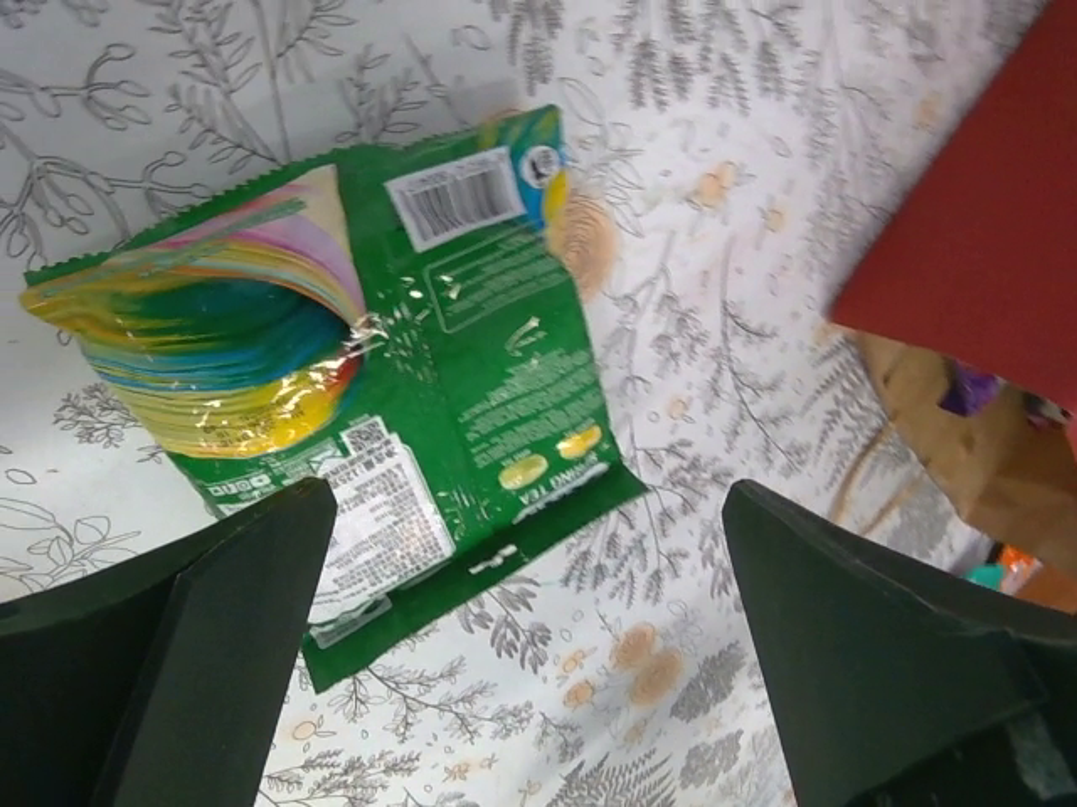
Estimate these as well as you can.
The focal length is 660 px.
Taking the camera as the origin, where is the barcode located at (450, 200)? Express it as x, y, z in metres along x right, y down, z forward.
-0.025, -0.057, 0.175
